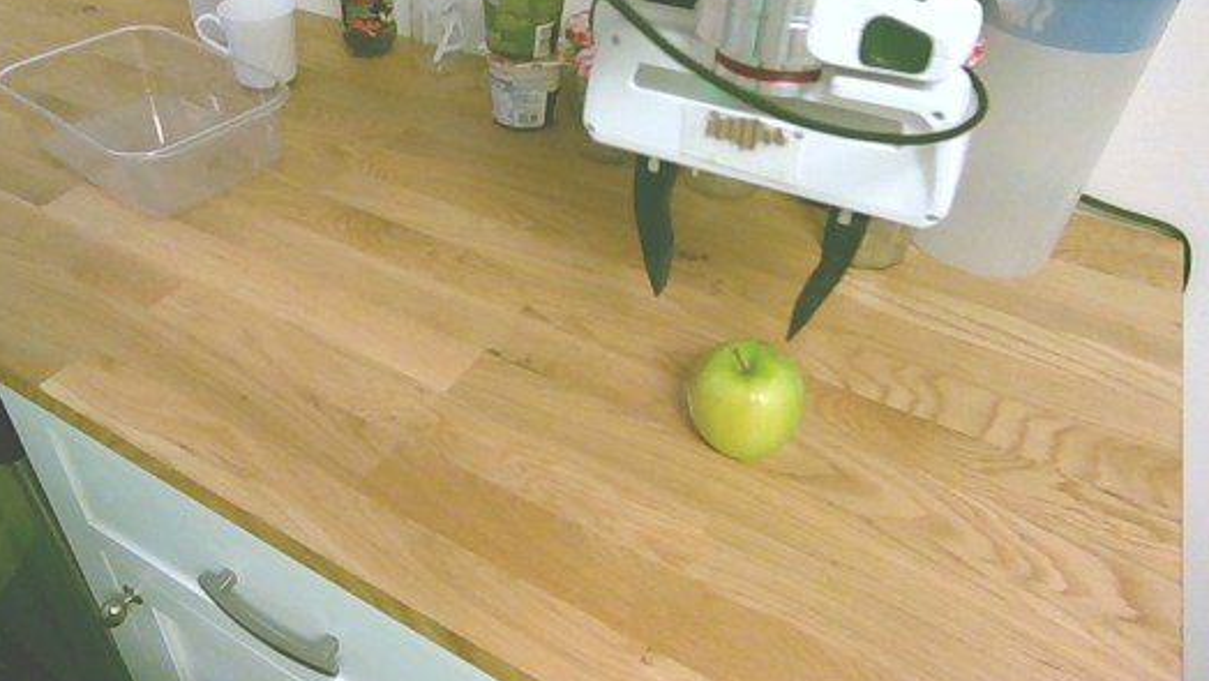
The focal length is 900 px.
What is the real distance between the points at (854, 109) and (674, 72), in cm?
9.4
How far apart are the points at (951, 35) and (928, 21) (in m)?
0.011
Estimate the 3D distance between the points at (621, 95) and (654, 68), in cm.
2.5
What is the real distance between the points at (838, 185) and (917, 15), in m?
0.093
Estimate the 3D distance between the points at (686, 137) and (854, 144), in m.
0.088
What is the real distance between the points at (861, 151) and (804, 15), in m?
0.080
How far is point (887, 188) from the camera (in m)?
0.446
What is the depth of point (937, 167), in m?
0.424
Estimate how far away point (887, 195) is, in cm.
44.8
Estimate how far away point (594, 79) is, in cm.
51.0
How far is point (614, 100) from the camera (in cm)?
50.9
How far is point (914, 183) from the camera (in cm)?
43.7
